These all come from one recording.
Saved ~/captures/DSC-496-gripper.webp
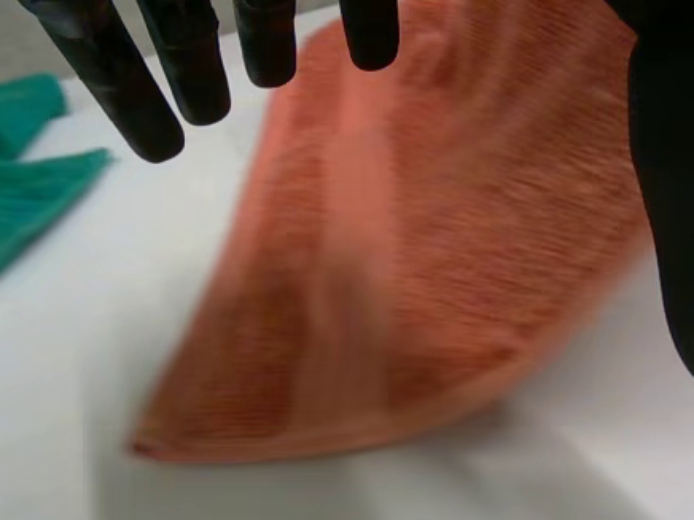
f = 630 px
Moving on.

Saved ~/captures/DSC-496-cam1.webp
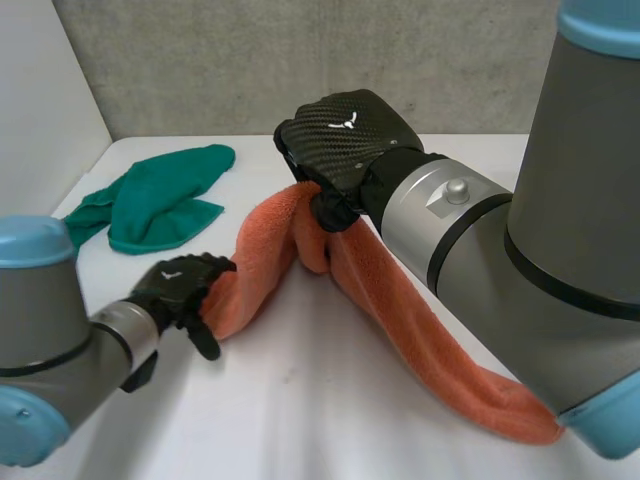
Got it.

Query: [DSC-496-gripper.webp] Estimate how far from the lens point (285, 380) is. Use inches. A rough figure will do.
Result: 7
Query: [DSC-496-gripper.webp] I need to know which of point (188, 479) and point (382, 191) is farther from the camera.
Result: point (382, 191)
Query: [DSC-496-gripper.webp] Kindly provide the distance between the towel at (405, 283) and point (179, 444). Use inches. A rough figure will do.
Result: 3
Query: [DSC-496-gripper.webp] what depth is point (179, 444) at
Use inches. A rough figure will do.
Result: 7
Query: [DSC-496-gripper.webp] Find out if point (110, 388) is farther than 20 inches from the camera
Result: no
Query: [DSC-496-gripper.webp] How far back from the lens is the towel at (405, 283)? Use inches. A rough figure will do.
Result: 8
